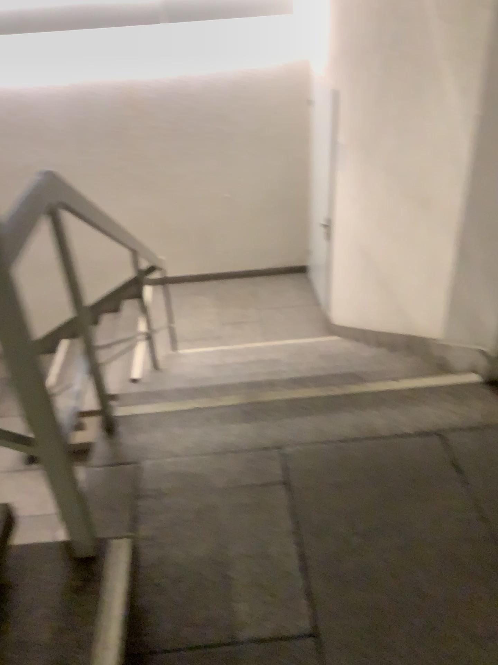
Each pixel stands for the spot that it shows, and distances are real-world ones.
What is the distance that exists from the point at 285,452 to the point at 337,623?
62 centimetres

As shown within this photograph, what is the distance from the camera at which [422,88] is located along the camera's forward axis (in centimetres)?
297

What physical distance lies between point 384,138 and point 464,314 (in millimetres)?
1739

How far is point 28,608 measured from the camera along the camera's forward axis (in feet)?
4.18

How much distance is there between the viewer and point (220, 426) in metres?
2.07

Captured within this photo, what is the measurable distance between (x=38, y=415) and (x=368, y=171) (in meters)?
3.43

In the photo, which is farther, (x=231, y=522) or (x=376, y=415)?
(x=376, y=415)

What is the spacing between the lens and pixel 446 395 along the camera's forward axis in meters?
2.17

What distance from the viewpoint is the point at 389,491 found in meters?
1.75

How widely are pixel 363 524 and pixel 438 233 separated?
5.42 feet

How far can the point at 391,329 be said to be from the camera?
12.0ft

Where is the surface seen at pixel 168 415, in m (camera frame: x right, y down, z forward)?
(-0.31, 0.35, 2.17)

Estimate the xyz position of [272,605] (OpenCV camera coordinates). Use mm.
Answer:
(64, 728, 1449)

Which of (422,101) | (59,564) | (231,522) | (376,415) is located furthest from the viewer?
(422,101)

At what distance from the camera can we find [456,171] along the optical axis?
2.52 meters

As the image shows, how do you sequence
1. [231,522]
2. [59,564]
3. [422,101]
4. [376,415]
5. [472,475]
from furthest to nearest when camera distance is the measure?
[422,101] → [376,415] → [472,475] → [231,522] → [59,564]

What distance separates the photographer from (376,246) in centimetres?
389

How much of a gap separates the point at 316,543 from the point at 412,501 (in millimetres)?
340

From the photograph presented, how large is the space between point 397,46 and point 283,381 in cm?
237

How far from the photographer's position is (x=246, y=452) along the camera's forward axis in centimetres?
194

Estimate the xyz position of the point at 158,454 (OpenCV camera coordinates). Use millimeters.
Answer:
(-316, 456, 1964)

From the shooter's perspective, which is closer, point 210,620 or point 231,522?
point 210,620

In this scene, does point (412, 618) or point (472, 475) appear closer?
point (412, 618)
